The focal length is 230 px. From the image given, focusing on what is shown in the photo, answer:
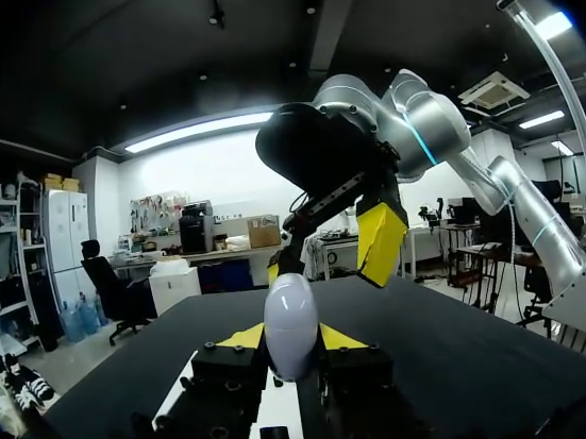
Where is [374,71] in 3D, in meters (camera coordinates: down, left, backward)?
(-2.290, -1.219, -2.718)

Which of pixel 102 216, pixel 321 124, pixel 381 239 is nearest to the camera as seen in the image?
pixel 381 239

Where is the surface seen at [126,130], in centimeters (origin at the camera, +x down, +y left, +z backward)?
(-150.6, 264.2, -264.4)

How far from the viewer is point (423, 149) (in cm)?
27.2

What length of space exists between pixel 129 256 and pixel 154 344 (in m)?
3.011

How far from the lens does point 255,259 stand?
3.000 m

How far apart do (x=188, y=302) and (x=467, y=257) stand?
358.0cm

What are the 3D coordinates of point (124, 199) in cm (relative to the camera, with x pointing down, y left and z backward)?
(-42.7, 289.1, -307.8)

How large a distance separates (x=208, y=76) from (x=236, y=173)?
1555mm

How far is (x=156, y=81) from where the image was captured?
2341 millimetres

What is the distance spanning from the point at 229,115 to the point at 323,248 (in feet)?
6.932

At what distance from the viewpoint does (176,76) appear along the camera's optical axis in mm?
2376

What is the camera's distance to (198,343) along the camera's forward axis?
33.3 cm

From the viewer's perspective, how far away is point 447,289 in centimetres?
220.3

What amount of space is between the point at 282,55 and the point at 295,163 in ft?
10.363

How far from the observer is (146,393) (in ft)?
0.577

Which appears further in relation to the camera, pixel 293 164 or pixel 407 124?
pixel 407 124

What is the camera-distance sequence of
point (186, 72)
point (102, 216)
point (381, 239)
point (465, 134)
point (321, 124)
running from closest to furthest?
point (381, 239) < point (321, 124) < point (465, 134) < point (186, 72) < point (102, 216)

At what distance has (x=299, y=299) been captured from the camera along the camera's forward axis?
0.097 m

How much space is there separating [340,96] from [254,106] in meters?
2.879

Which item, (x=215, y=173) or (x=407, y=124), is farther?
(x=215, y=173)

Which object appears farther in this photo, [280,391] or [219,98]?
[219,98]

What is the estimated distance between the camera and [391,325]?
0.329m
